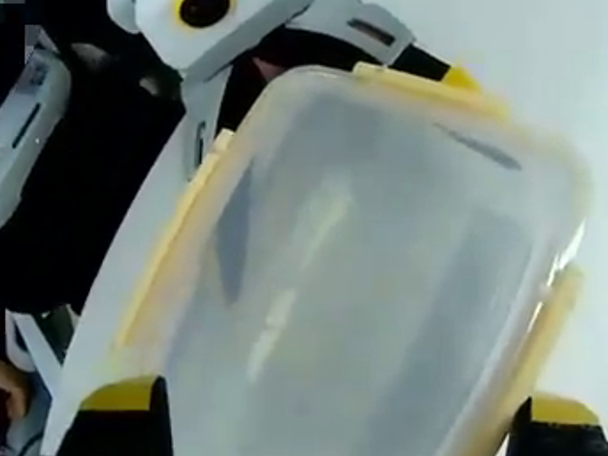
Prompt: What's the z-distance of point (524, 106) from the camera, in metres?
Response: 0.195 metres

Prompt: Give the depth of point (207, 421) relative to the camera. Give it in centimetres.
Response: 20.4 centimetres

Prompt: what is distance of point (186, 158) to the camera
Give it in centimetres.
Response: 21.1 centimetres

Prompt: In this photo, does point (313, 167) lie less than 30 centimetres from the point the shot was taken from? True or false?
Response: true

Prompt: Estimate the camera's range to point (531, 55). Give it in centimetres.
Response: 20.3 centimetres

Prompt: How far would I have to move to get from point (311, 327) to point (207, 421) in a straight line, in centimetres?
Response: 9.2 centimetres

